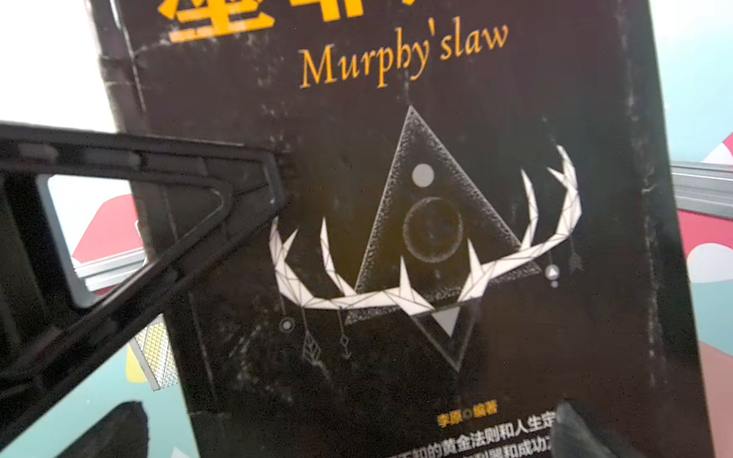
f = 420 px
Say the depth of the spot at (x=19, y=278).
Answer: That's 8.7 centimetres.
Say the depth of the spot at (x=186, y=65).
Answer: That's 10.4 centimetres.
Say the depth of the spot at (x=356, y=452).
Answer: That's 12.4 centimetres.
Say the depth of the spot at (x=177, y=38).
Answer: That's 10.3 centimetres.
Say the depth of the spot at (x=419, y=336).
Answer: That's 12.2 centimetres.
